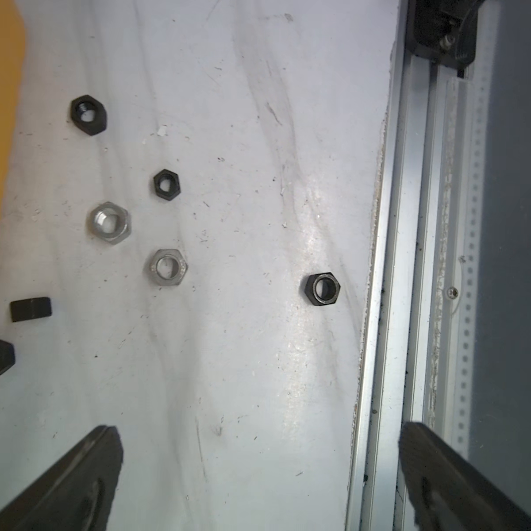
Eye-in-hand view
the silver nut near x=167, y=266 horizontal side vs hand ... left
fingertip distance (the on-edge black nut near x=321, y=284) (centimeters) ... 15.6
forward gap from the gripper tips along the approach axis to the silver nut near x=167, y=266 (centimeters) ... 13.0
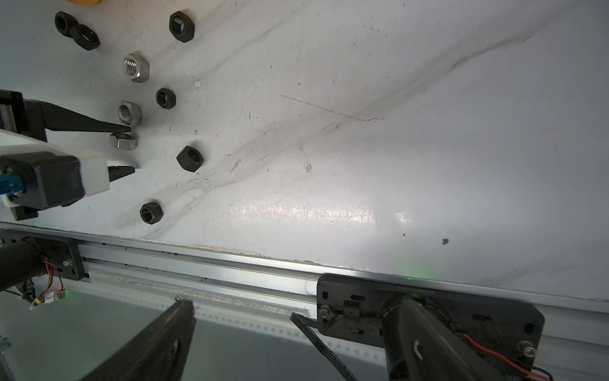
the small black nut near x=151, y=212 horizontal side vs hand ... left
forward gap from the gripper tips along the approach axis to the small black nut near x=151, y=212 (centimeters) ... 16.8
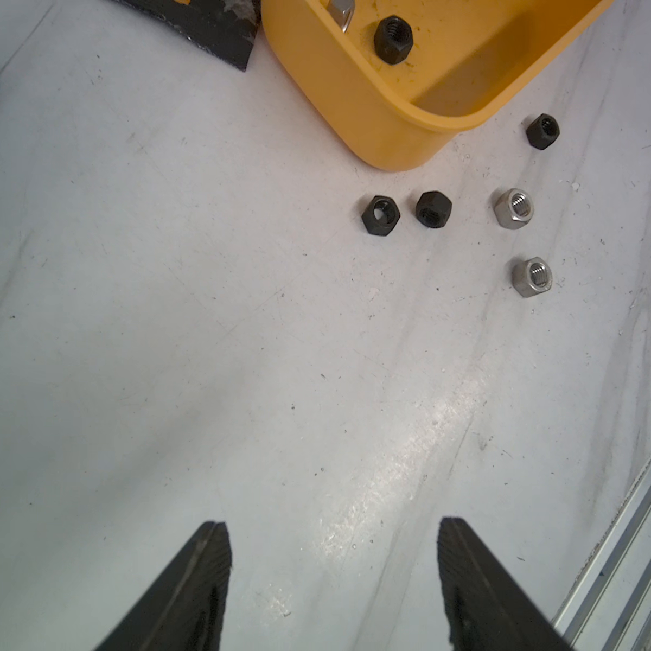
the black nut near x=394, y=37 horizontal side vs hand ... right
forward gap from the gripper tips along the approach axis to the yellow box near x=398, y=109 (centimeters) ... 14.1
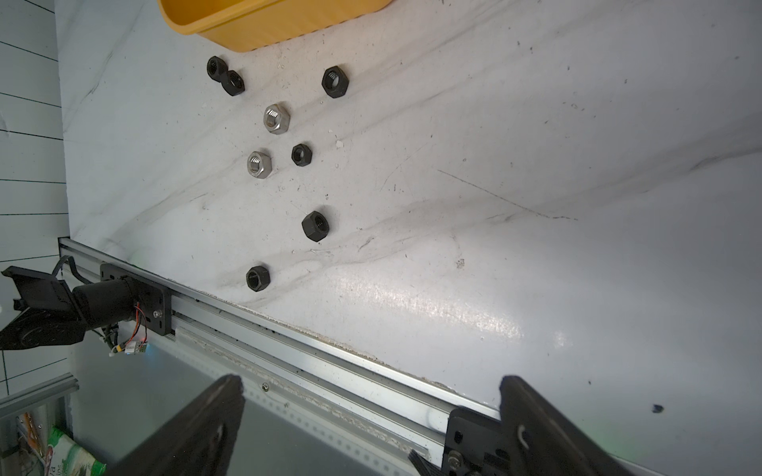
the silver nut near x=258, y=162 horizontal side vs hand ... left
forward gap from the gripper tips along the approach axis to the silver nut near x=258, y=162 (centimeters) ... 22.9
